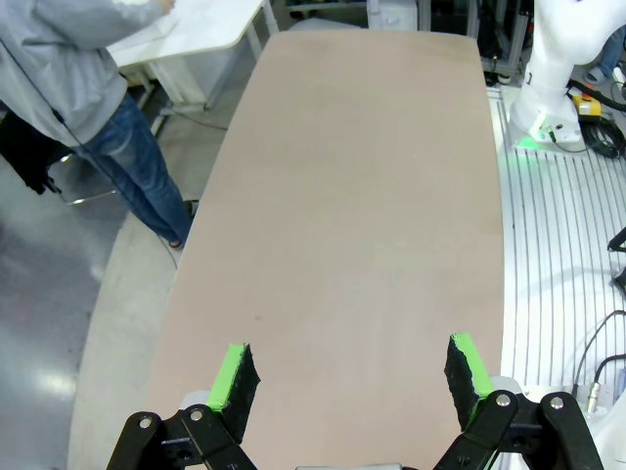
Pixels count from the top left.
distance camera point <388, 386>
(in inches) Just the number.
20
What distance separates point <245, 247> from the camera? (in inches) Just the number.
26
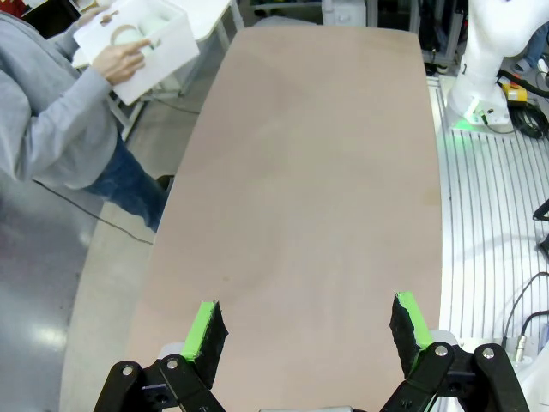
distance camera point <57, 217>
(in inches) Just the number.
79
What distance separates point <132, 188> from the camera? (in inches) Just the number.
39
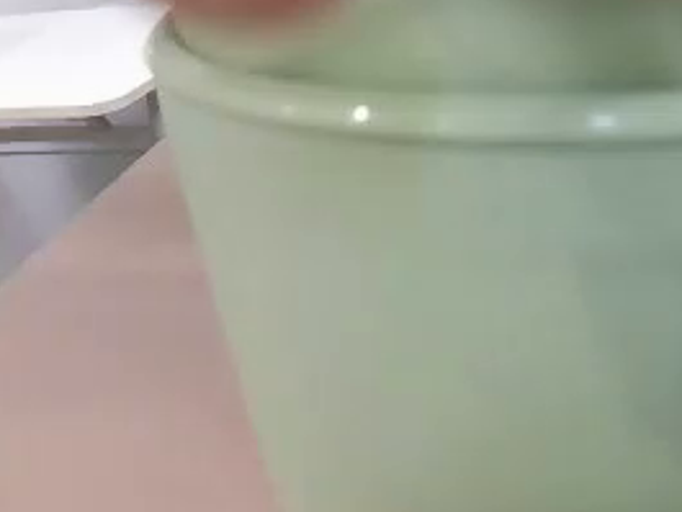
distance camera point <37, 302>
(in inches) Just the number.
23
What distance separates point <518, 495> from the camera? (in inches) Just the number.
3
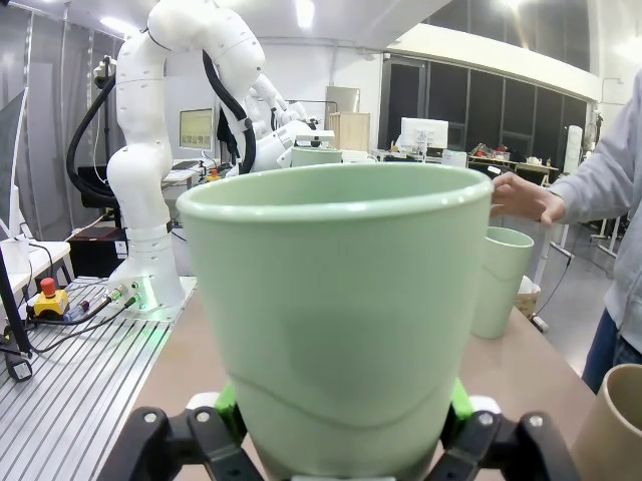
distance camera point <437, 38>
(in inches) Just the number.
198
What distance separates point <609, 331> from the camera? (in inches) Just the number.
23
